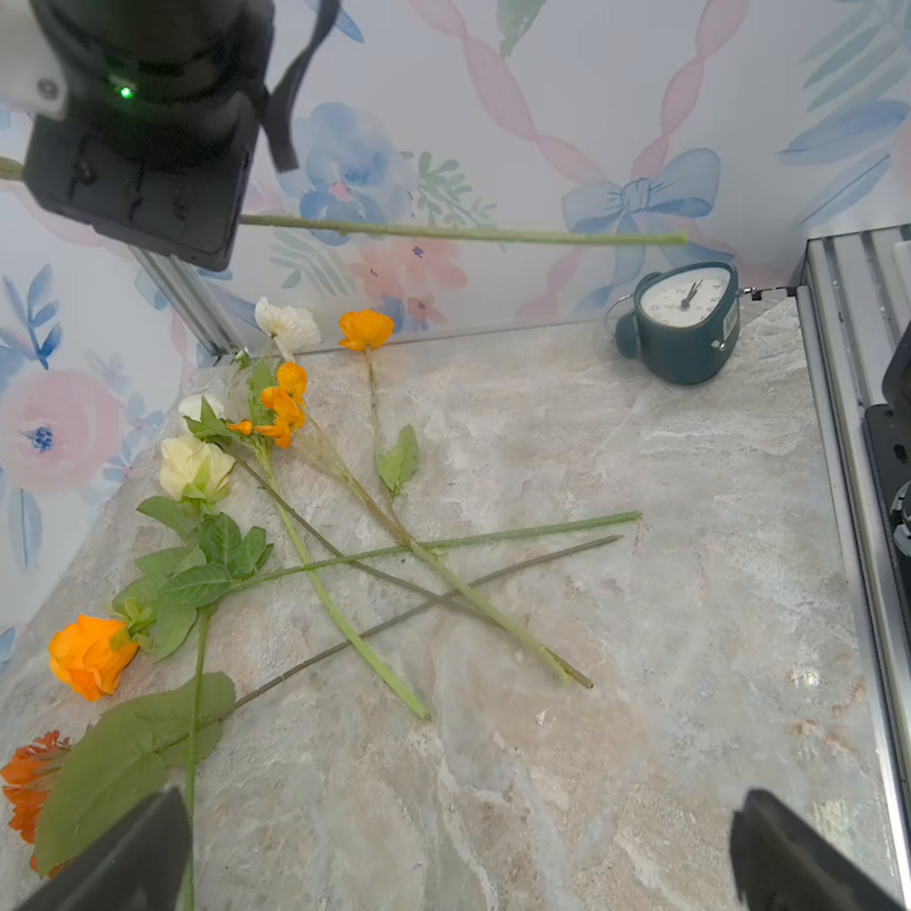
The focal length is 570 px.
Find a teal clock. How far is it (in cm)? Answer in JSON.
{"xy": [682, 325], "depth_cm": 45.1}
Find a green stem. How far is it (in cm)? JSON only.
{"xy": [547, 240], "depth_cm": 57.6}
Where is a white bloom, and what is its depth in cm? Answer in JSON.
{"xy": [196, 466], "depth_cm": 57.4}
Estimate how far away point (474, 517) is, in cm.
46.9
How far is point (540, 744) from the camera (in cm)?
35.4
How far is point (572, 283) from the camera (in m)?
0.621
